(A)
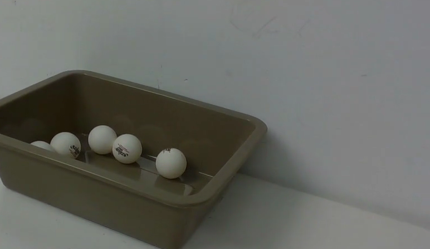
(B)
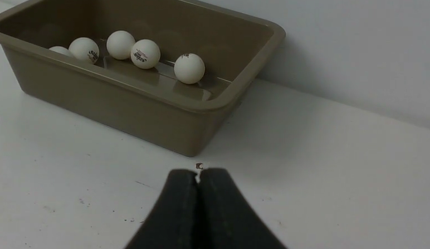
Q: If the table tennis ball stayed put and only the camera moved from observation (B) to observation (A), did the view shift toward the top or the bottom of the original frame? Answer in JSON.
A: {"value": "the top"}
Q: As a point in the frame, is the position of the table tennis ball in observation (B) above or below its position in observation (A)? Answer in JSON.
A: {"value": "above"}
